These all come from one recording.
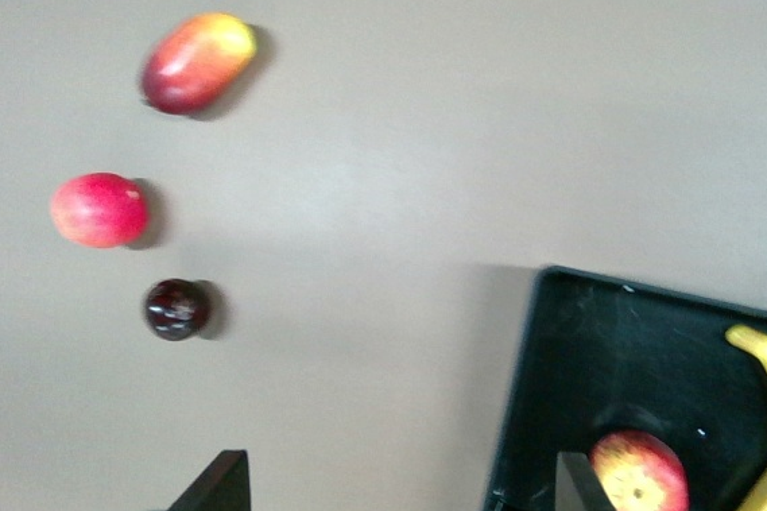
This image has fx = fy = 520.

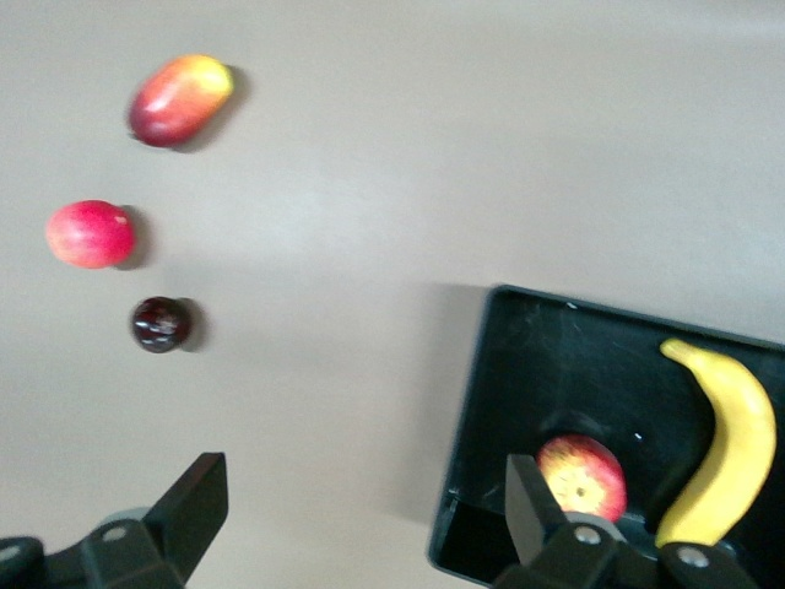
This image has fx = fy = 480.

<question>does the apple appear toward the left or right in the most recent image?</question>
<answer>Right</answer>
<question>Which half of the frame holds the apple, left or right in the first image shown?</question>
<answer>Right</answer>
